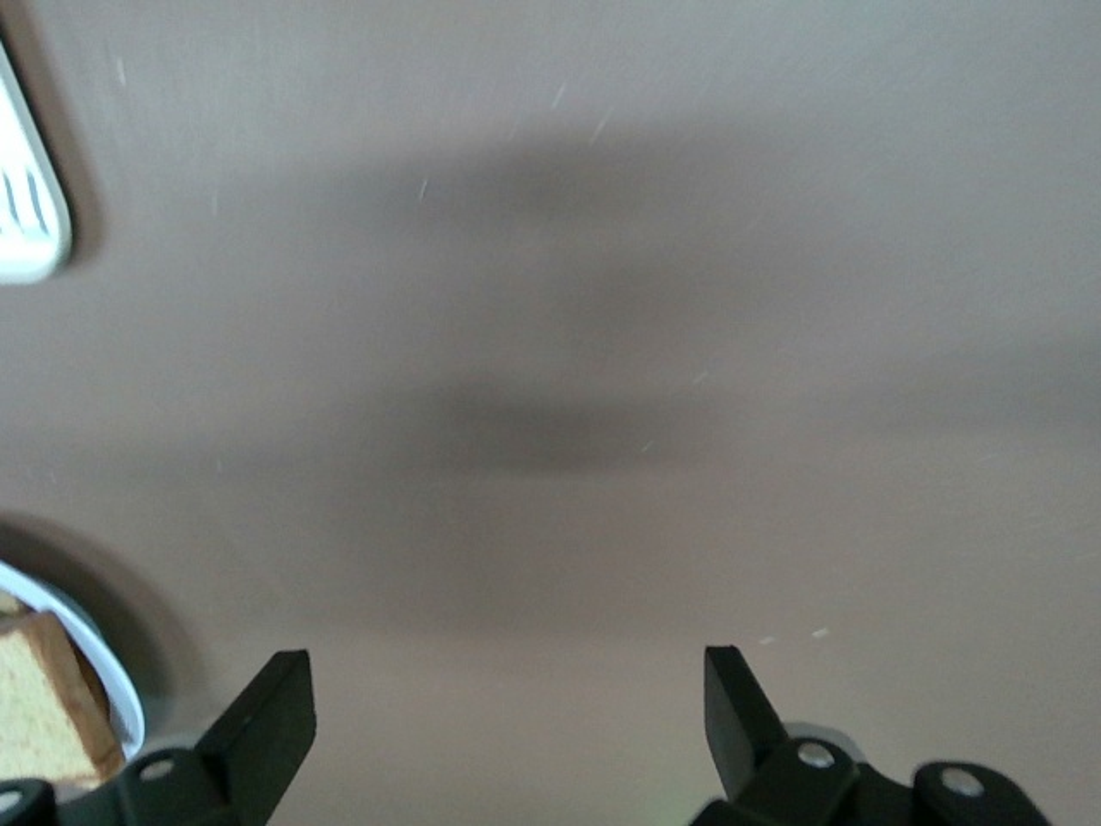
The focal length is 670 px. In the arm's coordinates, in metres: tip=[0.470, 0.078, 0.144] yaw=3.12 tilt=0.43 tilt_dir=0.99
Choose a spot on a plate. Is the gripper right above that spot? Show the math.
Plate: pixel (36, 594)
Where the gripper would land: (606, 399)
Offset right in the picture ≈ -0.336 m
Offset up in the picture ≈ -0.148 m
Picture right, in the arm's axes = (cos(yaw), sin(yaw)) = (cos(3.12), sin(3.12)) = (-1.000, 0.022)
Picture up, in the arm's axes = (-sin(yaw), cos(yaw)) = (-0.022, -1.000)
Move = offset right · picture right + offset up · picture up = -0.336 · (-1.000, 0.022) + (-0.148) · (-0.022, -1.000) = (0.339, 0.141) m
Target = tip + move = (0.470, 0.078) + (0.339, 0.141) = (0.809, 0.219) m
Distance to move = √(0.339² + 0.141²) = 0.367 m
Lined up (within 0.02 m)? 0.367 ≥ 0.02, so no
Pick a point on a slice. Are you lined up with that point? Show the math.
Slice: pixel (59, 739)
Where the gripper would land: (606, 399)
Offset right in the picture ≈ -0.350 m
Offset up in the picture ≈ -0.263 m
Picture right, in the arm's axes = (cos(yaw), sin(yaw)) = (cos(3.12), sin(3.12)) = (-1.000, 0.022)
Picture up, in the arm's axes = (-sin(yaw), cos(yaw)) = (-0.022, -1.000)
Move = offset right · picture right + offset up · picture up = -0.350 · (-1.000, 0.022) + (-0.263) · (-0.022, -1.000) = (0.356, 0.255) m
Target = tip + move = (0.470, 0.078) + (0.356, 0.255) = (0.826, 0.333) m
Distance to move = √(0.356² + 0.255²) = 0.438 m
Lined up (within 0.02 m)? 0.438 ≥ 0.02, so no
